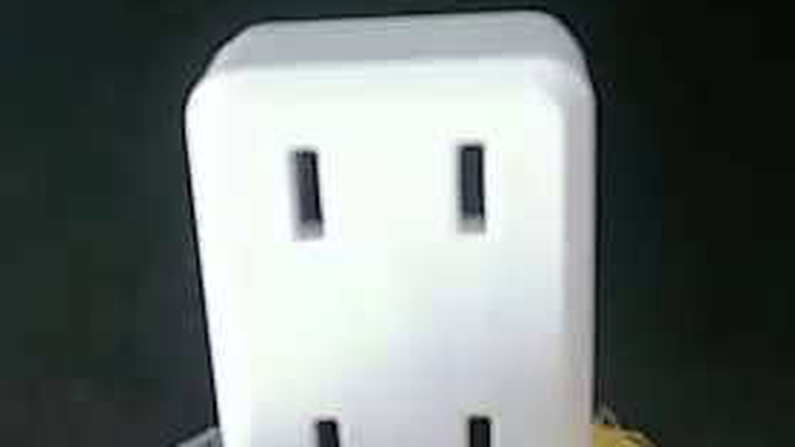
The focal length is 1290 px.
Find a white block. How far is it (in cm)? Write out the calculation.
Pixel: (391, 172)
Opposite edges: (211, 346), (590, 332)
Apparent size = √((590 − 211)² + (346 − 332)²) = 379 px
True size ≈ 3.3 cm
Distance from the camera = focal length × true size ÷ apparent size = 1290 × 3.3 ÷ 379 = 11.2 cm
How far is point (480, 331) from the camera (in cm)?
11.0
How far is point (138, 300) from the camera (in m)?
0.174
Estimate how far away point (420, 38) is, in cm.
10.7
